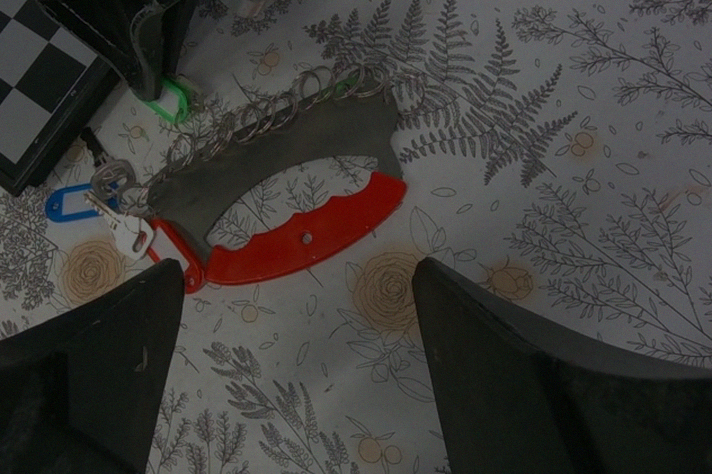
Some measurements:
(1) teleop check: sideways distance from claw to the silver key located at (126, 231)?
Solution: 9.9 centimeters left.
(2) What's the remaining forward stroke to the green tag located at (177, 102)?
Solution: 15.0 centimeters.
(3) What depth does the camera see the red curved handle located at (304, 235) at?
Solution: 26.4 centimeters.
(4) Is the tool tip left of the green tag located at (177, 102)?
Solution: No.
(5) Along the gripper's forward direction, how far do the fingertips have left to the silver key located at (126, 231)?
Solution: 8.9 centimeters.
